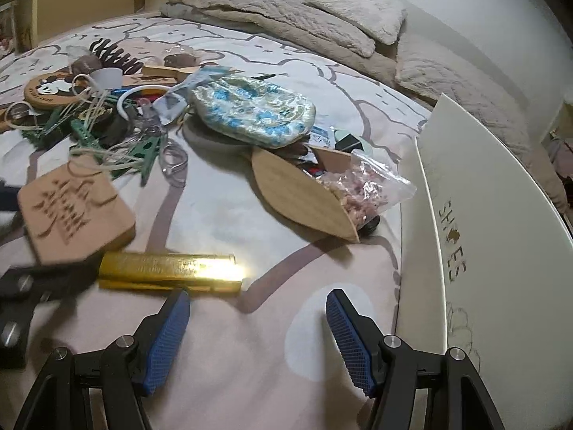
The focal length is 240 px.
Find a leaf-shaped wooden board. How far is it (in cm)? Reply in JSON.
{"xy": [297, 196], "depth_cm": 15.9}
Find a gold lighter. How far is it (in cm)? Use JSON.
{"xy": [122, 271], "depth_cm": 11.2}
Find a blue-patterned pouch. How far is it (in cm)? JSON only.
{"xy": [258, 112], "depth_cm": 18.4}
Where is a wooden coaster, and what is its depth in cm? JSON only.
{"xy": [76, 215], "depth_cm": 11.3}
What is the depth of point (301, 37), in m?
0.615
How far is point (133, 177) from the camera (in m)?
0.164
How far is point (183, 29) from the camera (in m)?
0.546
